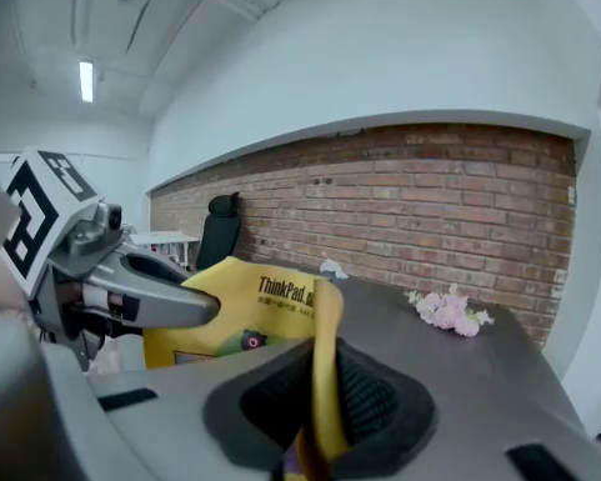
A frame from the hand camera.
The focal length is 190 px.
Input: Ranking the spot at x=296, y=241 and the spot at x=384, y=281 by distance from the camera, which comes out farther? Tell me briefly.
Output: Farther: the spot at x=296, y=241
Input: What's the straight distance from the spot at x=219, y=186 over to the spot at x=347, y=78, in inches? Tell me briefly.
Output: Close to 50.4 in.
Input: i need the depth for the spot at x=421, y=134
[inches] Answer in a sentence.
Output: Its depth is about 23.9 in.
